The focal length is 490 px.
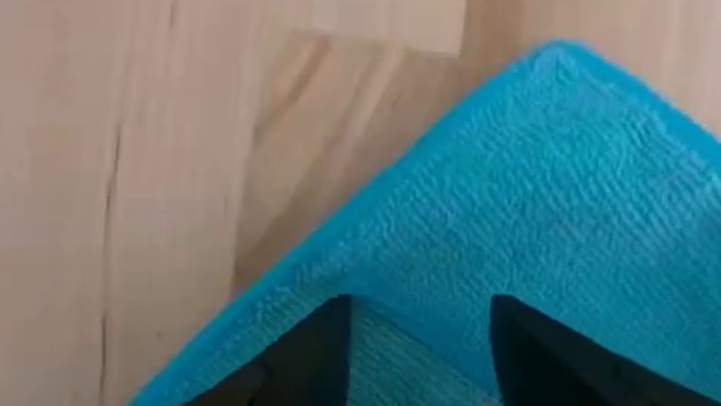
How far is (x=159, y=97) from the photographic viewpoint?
11.5 centimetres

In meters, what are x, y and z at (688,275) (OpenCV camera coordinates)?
(0.075, 0.016, 0.106)

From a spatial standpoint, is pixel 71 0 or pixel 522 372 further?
pixel 71 0

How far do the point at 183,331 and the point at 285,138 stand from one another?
0.164ft

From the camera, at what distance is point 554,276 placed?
106 millimetres

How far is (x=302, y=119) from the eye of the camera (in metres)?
0.116

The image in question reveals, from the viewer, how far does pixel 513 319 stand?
8.9 cm

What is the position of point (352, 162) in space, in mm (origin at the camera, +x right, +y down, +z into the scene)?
(-2, -9, 116)

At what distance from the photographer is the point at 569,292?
106 mm

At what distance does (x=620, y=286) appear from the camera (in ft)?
0.349

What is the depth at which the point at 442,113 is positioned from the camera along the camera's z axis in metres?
0.119

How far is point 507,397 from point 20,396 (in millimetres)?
105

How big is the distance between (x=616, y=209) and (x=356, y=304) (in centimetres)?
6.2

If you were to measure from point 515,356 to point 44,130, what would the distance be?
0.111 metres

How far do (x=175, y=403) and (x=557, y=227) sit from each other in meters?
0.093

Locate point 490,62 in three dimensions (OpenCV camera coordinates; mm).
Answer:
(32, -34, 120)

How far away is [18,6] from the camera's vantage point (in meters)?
0.114

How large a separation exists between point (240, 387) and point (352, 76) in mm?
78

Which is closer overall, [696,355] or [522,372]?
[522,372]

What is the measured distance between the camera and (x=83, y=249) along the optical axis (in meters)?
0.111
